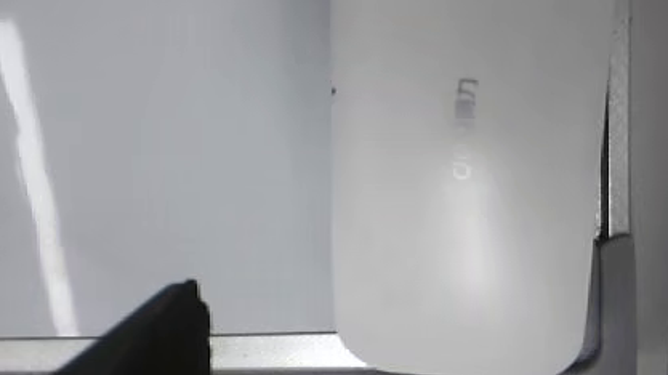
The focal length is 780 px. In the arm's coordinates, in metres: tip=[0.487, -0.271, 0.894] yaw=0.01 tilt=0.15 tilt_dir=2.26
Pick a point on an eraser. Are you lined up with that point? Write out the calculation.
Eraser: at (473, 82)
Going straight down, the gripper lands at: (458, 191)
Gap right in the picture ≈ 0.003 m
Gap up in the picture ≈ 0.025 m
Picture right, in the arm's axes = (cos(yaw), sin(yaw)) = (cos(0.01), sin(0.01)) = (1.000, 0.010)
Picture up, in the arm's axes = (-sin(yaw), cos(yaw)) = (-0.010, 1.000)
Move = gap right × picture right + gap up × picture up = 0.003 × (1.000, 0.010) + 0.025 × (-0.010, 1.000) = (0.003, 0.025) m
Target = tip + move = (0.487, -0.271) + (0.003, 0.025) = (0.490, -0.246) m
Distance to move = √(0.003² + 0.025²) = 0.025 m
Lined up (within 0.02 m)? 0.025 ≥ 0.02, so no
